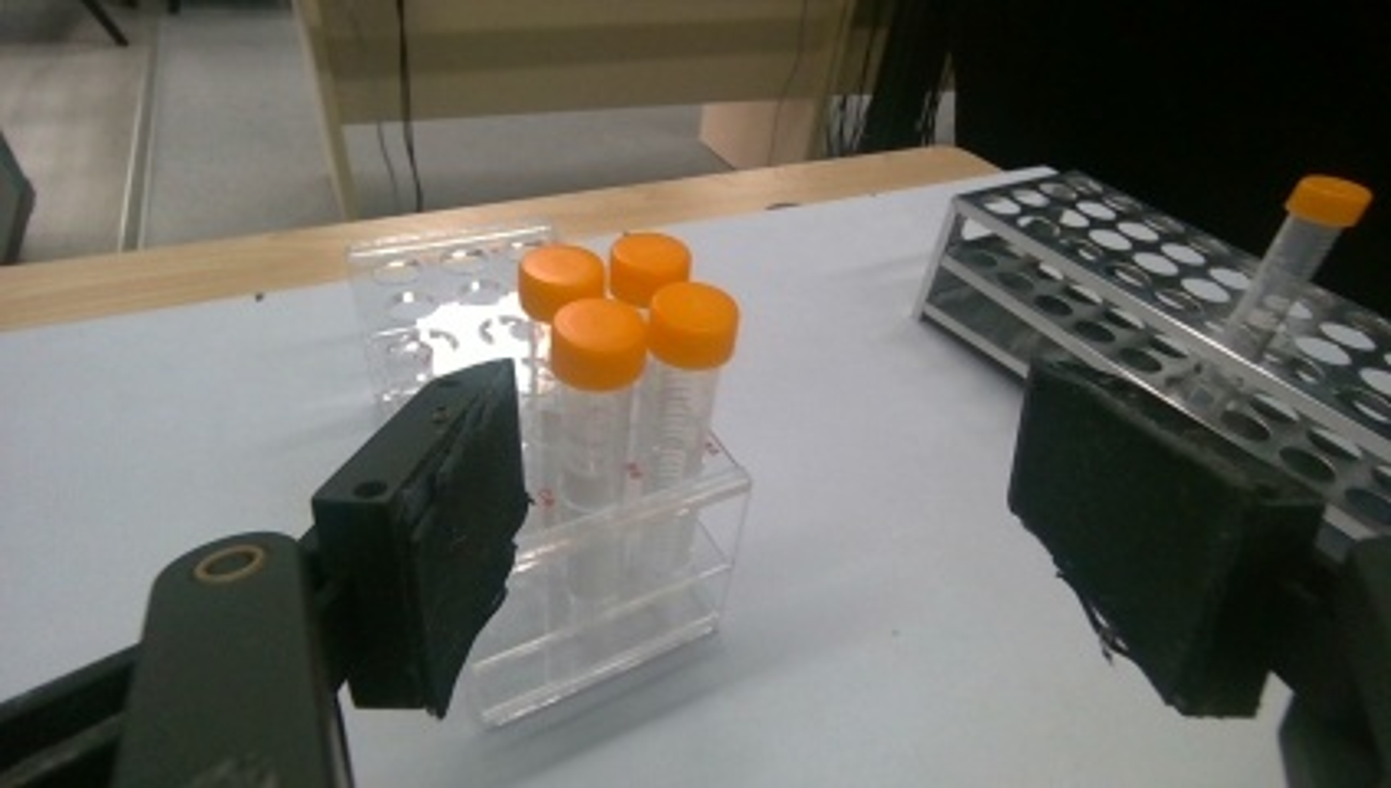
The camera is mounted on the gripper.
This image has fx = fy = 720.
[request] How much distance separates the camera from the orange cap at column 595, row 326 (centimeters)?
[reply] I'd estimate 15.3 centimeters.
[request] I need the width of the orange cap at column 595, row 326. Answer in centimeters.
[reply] Just about 1.9 centimeters.
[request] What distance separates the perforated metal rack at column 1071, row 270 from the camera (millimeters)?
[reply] It's about 312 millimeters away.
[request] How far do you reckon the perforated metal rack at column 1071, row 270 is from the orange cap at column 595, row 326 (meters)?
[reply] Close to 0.248 meters.
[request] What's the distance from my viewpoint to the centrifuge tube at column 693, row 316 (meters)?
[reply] 0.160 meters.
